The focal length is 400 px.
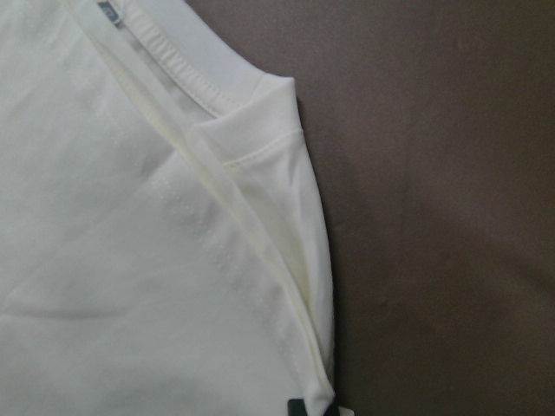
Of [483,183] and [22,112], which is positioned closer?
[483,183]

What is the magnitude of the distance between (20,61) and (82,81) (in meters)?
0.037

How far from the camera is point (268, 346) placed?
0.165 meters

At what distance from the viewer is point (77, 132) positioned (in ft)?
0.620

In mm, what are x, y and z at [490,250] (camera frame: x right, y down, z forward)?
(83, 17, 158)

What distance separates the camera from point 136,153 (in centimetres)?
18.3

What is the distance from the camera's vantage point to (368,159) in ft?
0.551

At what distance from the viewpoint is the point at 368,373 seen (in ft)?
0.532

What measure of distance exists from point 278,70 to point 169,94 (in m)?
0.051

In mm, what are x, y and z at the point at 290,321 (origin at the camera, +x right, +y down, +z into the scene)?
(5, 47, 162)

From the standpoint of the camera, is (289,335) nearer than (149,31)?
Yes

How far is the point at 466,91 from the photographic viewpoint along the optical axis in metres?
0.163

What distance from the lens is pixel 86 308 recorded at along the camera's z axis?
0.182 meters

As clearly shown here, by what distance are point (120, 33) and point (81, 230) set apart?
0.095m

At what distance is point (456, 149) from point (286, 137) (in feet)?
0.228

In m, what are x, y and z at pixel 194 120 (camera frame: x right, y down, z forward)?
(-0.038, -0.039, 0.180)

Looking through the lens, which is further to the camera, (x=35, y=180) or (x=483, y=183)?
(x=35, y=180)

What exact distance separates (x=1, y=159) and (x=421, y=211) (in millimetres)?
198

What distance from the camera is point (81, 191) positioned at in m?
0.187

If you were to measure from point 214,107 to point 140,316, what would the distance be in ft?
0.324

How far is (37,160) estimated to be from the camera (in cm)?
19.2
